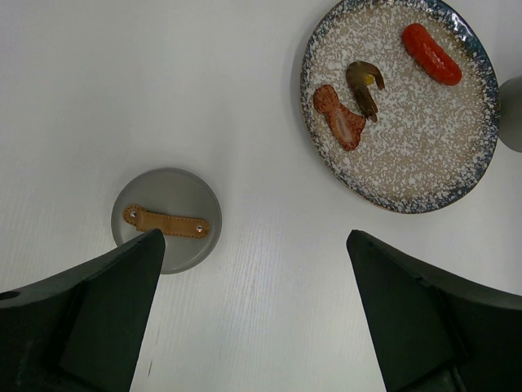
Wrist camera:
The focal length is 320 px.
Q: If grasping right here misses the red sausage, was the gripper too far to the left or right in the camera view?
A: left
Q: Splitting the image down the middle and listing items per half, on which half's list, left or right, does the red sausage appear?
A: right
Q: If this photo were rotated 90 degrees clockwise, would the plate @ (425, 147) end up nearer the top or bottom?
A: bottom
